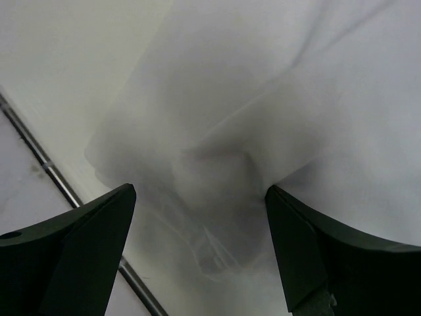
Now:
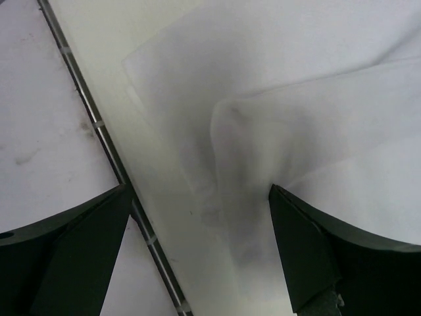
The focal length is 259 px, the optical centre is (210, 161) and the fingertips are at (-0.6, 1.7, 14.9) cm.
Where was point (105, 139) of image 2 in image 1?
[57, 176]
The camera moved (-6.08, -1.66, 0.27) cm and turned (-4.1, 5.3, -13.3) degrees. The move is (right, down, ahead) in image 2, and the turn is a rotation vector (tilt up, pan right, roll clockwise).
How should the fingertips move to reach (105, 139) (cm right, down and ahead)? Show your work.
Same point in image 1: (57, 176)
Lens distortion: small
With the camera's turn undone = (57, 176) rotated by (4.1, -5.3, 13.3) degrees = (25, 117)
Shift in x = 25 - 105 = -80 px
Pixels from centre = 25 - 210 = -185 px
Depth = (focal length * move right - pixels from centre * move ahead) / shift = (259 * (-6.08) - (-185) * 0.27) / (-80) = (-1574.72 - (-49.95)) / (-80) = -1524.77 / (-80) = 19.1 cm
Right of the camera = (x - centre x) * depth / focal length = (105 - 210) * 19.1 / 259 = -7.7 cm
Down from the camera = (y - centre y) * depth / focal length = (139 - 161) * 19.1 / 259 = -1.6 cm
From the fingertips = (right, down, depth) - fingertips = (-7.7, -1.6, 19.1) - (-0.6, 1.7, 14.9) = (-7.1, -3.3, 4.2) cm
If I closed now, would that point be between the fingertips? no
